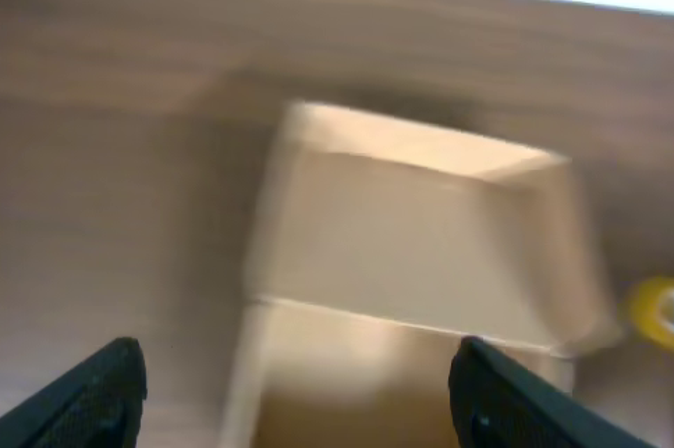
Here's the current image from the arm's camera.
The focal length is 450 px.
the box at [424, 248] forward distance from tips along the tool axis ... 19.2 centimetres
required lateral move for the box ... Right
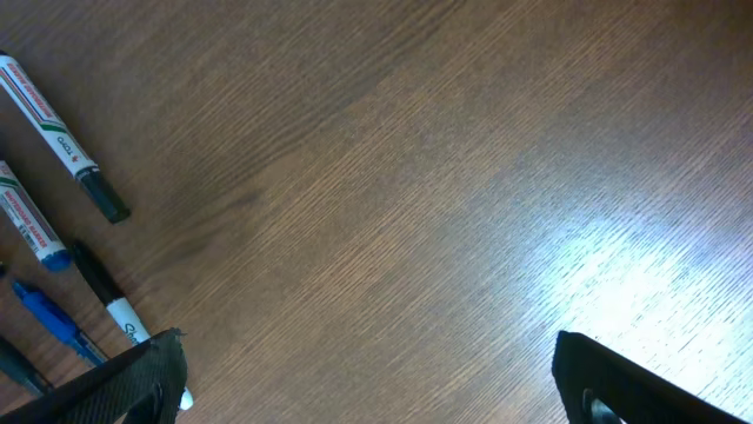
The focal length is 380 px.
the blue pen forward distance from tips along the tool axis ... 12.7 centimetres
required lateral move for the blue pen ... Left
